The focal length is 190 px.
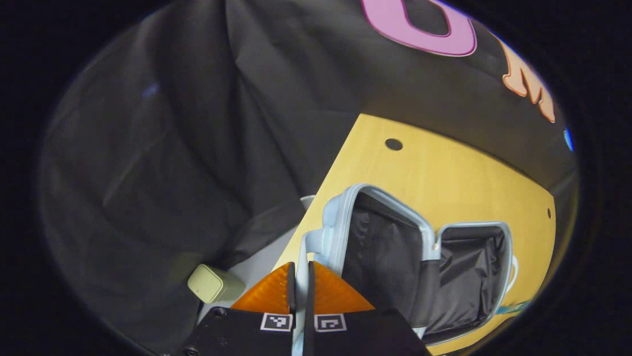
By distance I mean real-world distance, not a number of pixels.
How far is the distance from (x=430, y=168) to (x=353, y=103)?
1.167ft

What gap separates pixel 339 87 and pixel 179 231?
31.60 inches

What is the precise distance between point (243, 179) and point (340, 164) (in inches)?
18.21

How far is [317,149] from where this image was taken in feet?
2.75

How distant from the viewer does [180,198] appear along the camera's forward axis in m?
0.48

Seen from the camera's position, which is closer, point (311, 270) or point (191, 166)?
point (311, 270)

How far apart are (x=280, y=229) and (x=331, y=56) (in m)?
0.96

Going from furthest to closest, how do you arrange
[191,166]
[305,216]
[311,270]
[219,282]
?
1. [219,282]
2. [191,166]
3. [305,216]
4. [311,270]

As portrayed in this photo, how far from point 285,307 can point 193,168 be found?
0.59 meters

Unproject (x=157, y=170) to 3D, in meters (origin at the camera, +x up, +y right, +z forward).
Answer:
(0.036, -0.445, 0.369)

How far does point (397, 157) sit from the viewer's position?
0.47 metres

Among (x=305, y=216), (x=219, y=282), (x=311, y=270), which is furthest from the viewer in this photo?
(x=219, y=282)

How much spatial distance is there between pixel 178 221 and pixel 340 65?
31.29 inches

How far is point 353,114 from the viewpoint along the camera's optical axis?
2.064 ft

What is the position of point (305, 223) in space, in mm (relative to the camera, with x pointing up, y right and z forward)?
(-106, -22, 366)

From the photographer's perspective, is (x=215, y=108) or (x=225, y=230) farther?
(x=225, y=230)

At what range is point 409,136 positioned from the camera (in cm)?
52.2

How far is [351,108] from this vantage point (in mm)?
611

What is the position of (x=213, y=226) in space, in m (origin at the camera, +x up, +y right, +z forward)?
(-0.223, -0.429, 0.651)

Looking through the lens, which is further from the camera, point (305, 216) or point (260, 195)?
point (260, 195)

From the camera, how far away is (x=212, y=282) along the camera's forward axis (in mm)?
623

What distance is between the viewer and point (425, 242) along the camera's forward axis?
25.9cm

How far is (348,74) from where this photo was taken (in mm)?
487
